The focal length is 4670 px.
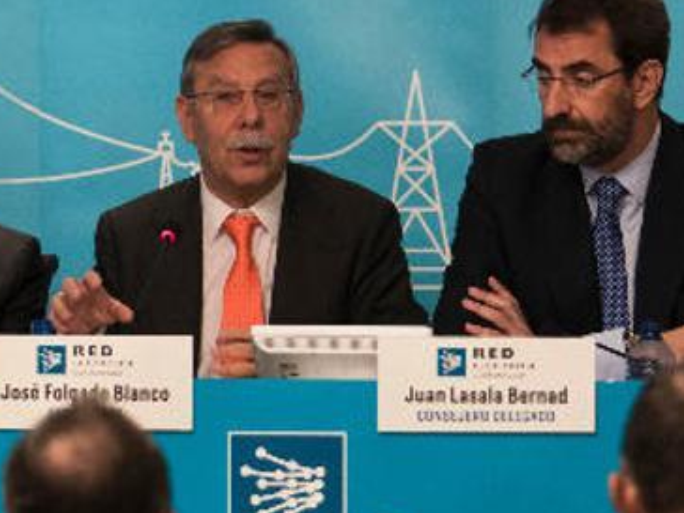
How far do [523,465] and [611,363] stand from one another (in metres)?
1.13

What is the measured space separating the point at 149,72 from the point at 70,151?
1.00 feet

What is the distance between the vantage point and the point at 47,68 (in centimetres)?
1275

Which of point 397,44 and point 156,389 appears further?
point 397,44

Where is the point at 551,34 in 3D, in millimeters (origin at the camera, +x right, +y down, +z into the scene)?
(456, -483, 10162)

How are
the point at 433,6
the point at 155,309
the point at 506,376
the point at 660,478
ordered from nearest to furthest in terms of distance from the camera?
1. the point at 660,478
2. the point at 506,376
3. the point at 155,309
4. the point at 433,6

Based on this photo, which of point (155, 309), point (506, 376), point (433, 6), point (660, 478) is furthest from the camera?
point (433, 6)

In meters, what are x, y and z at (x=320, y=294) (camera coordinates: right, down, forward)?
(-0.05, 0.08, 9.99)

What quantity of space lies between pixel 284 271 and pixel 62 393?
2.14 m

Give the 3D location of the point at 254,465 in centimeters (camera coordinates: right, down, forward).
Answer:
(-15, 35, 793)

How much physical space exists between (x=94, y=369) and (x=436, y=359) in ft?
1.92

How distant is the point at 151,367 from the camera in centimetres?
794

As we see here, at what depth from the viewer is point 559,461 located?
783 centimetres

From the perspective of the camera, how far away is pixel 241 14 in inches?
496

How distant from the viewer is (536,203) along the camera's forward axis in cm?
1003

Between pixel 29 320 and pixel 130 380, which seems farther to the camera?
pixel 29 320

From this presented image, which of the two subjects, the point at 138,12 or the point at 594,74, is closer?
the point at 594,74

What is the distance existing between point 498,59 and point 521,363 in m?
4.73

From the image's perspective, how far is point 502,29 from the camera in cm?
1249

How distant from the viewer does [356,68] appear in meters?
12.5

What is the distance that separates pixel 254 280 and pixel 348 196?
0.38 m

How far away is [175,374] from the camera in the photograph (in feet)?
26.0

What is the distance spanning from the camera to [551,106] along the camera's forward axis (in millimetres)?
9976
